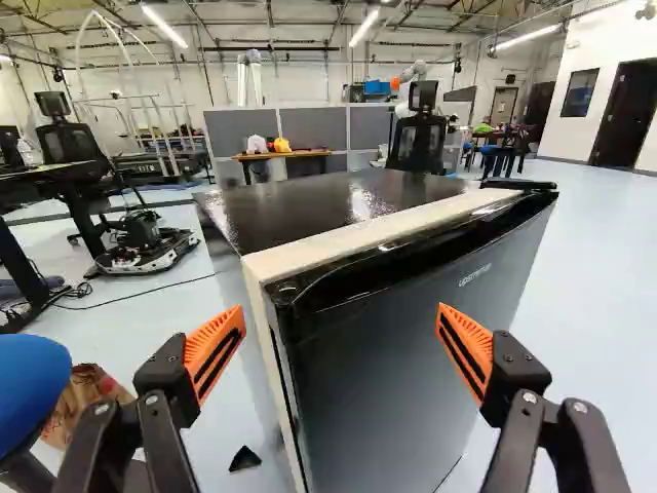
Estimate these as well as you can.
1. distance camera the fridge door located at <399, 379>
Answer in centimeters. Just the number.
27.0
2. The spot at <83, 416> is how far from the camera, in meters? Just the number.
0.095
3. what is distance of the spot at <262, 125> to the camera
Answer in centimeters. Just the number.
275.5
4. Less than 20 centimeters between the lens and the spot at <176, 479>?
Yes
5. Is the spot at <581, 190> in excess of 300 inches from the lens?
No
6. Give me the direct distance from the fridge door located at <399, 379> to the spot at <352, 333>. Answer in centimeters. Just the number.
12.1
